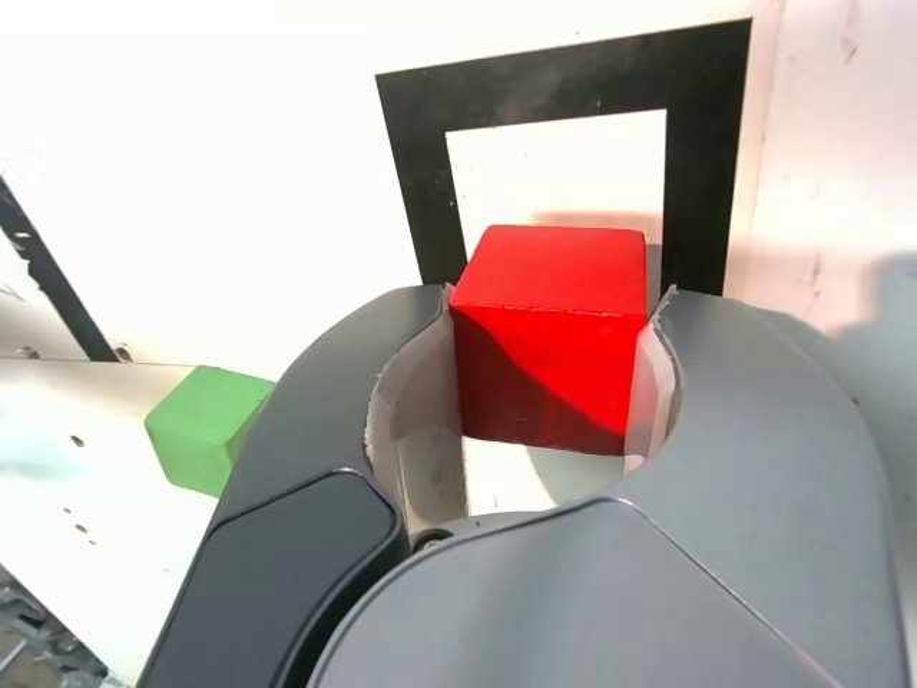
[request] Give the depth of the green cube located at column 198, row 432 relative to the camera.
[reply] 22.6 centimetres
